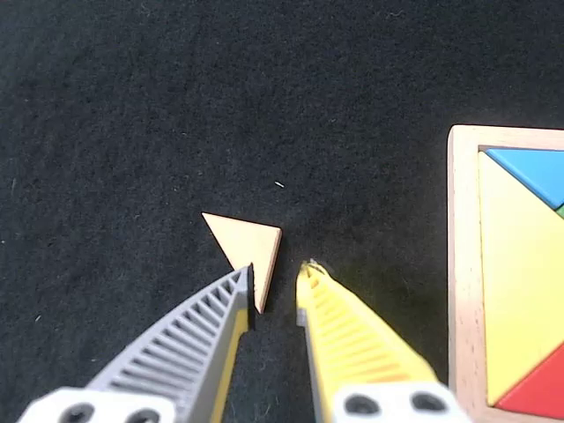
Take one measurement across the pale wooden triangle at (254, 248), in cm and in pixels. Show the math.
Actual size ≈ 2.4 cm
Edges: (230, 263), (281, 234)
Apparent size = √((281 - 230)² + (263 - 234)²) = 59 px
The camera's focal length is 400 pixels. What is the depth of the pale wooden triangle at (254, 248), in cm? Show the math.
Depth = focal length · actual size / apparent size = 400 · 2.4 / 59 = 16.3 cm
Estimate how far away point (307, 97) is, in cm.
19.2
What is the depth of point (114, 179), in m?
0.192
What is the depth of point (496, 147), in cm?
16.4
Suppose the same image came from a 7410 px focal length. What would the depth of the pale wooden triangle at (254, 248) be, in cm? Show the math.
Depth = focal length · actual size / apparent size = 7410 · 2.4 / 59 = 301.4 cm
